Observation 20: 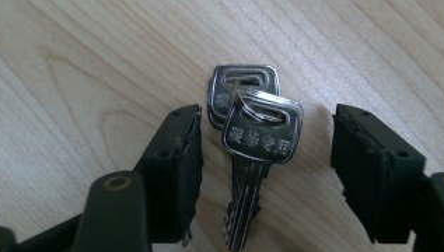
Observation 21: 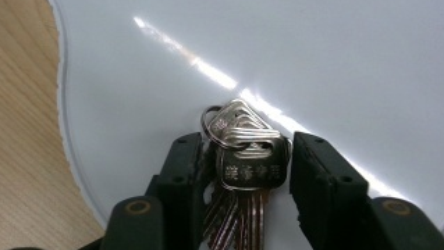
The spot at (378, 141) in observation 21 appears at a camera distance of 11.5 cm.
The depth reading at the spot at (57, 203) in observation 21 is 12.6 cm.
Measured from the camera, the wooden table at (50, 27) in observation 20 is 11.0 cm away.
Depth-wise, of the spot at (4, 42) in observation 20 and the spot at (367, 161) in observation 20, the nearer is the spot at (367, 161) in observation 20.
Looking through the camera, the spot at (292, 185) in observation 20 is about 11.2 cm away.
